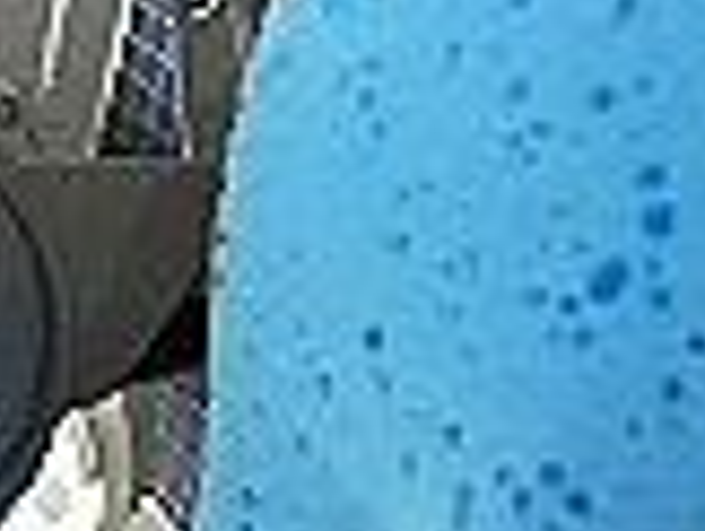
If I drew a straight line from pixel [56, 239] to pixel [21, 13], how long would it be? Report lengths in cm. 116.6 cm
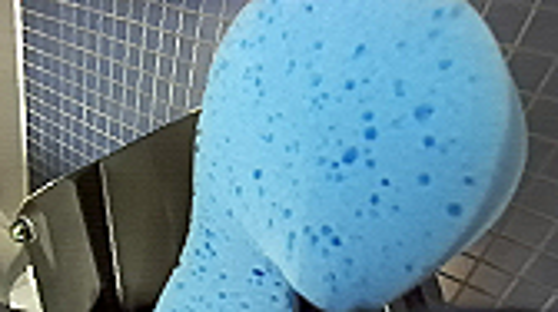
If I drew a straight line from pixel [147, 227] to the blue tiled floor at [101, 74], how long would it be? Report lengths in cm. 53.4 cm
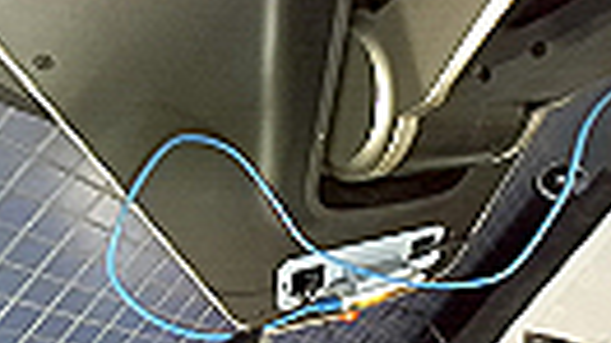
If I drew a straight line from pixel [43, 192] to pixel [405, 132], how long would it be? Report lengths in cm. 52.1 cm
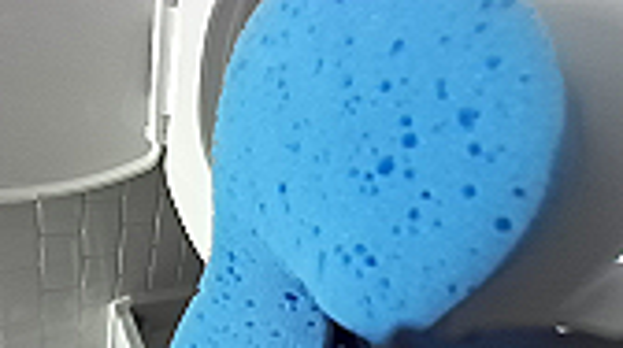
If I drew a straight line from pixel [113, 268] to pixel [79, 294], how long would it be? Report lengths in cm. 9.4 cm
